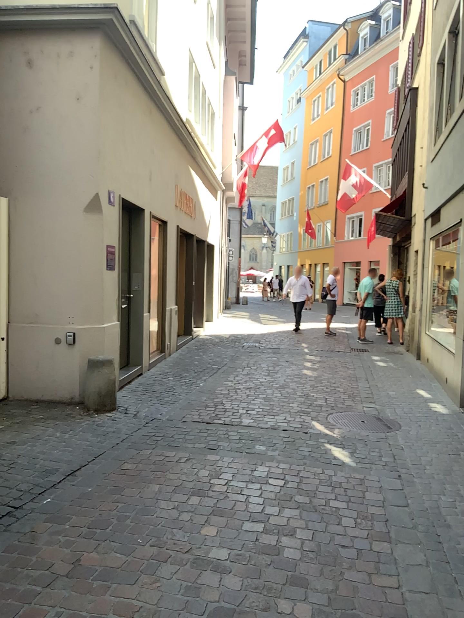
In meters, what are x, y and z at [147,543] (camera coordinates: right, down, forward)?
(-0.45, 1.23, 2.69)

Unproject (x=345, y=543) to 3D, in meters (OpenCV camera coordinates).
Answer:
(0.61, 1.28, 2.81)

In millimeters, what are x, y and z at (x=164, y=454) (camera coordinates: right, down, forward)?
(-539, 1153, 4066)

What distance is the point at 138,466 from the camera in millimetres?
3783

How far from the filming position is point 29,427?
4.65 meters

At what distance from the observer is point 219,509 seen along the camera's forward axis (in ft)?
10.3

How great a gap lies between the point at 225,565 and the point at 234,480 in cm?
107

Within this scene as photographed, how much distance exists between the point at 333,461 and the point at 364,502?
74cm

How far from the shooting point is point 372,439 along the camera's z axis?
4.65m

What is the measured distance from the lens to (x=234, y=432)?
472 cm

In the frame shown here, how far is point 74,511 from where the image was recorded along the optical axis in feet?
9.97

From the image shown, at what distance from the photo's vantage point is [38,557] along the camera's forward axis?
2541 millimetres

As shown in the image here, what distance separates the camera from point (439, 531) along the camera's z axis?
3.00 m

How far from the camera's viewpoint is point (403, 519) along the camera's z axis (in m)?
3.13
